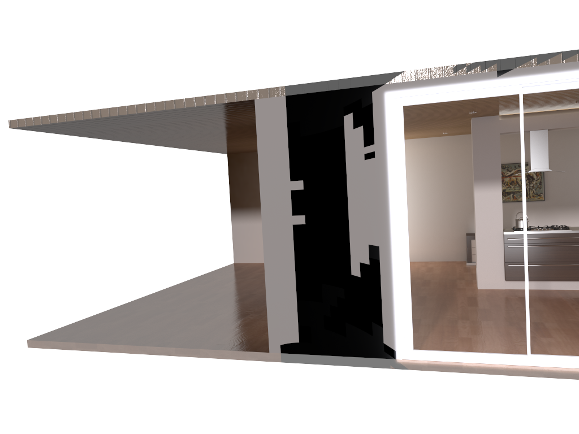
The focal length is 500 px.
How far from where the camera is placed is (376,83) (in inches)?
191

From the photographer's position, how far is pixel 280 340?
17.5ft

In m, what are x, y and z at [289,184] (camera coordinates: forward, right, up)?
(5.19, 0.00, 0.34)

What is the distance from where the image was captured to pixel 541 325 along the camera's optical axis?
5822mm

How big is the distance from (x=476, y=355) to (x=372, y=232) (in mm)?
1515

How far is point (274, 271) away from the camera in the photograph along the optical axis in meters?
5.31

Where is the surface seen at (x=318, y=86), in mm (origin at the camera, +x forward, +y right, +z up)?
(5026, 292, 1312)

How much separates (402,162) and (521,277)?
13.2 ft

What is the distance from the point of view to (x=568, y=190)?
10.1 metres

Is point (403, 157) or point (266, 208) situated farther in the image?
point (266, 208)

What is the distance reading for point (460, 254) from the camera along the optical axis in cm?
1080

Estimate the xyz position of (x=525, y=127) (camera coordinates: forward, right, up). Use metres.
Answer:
(7.59, 3.56, 1.35)

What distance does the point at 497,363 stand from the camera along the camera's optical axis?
468 cm

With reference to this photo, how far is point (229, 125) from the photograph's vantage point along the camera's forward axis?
7176 millimetres

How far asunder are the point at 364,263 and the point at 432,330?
1523 mm

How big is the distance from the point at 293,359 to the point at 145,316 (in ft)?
9.81

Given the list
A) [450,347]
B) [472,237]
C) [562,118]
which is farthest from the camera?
[472,237]

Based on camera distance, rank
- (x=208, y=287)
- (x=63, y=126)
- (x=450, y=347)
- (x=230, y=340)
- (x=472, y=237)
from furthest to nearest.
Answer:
(x=472, y=237) > (x=208, y=287) > (x=63, y=126) > (x=230, y=340) > (x=450, y=347)

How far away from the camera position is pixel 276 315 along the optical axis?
210 inches

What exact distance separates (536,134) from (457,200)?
10.7 feet

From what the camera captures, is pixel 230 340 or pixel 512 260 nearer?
pixel 230 340

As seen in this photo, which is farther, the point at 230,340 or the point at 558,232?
the point at 558,232

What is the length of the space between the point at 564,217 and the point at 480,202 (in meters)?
3.43
